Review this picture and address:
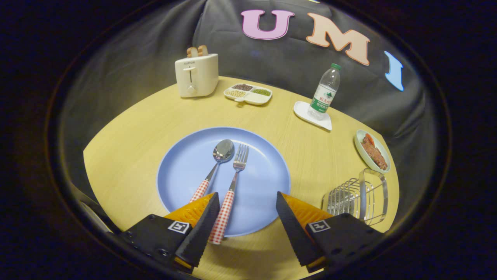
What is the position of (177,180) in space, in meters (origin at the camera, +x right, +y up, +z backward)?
(-0.125, -0.069, -0.180)

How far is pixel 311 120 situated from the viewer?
0.377 meters

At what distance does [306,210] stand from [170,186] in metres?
0.197

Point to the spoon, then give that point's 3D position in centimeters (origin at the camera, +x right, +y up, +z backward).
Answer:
[223,150], at (-5.1, -1.2, -22.9)

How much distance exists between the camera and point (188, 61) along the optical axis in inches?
10.48

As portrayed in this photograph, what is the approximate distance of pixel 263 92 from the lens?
436 mm

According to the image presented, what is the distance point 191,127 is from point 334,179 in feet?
1.197

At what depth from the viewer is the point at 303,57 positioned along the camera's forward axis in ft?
1.387

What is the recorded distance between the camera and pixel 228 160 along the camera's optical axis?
22.8cm

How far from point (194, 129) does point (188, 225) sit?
0.261 metres

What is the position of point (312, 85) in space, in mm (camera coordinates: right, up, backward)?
(306, 344, -516)

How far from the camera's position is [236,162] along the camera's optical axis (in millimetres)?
225

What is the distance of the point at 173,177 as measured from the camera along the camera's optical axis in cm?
18.0

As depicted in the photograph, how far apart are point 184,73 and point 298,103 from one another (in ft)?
1.386

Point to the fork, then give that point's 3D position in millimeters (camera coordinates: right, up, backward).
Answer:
[231, 190], at (-29, -77, -176)

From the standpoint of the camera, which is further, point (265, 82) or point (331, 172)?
point (265, 82)

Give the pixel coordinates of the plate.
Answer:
(264, 182)

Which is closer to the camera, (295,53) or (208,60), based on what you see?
(208,60)

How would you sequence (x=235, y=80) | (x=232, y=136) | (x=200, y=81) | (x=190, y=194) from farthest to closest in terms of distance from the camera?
1. (x=235, y=80)
2. (x=200, y=81)
3. (x=232, y=136)
4. (x=190, y=194)

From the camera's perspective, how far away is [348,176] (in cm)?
23.8
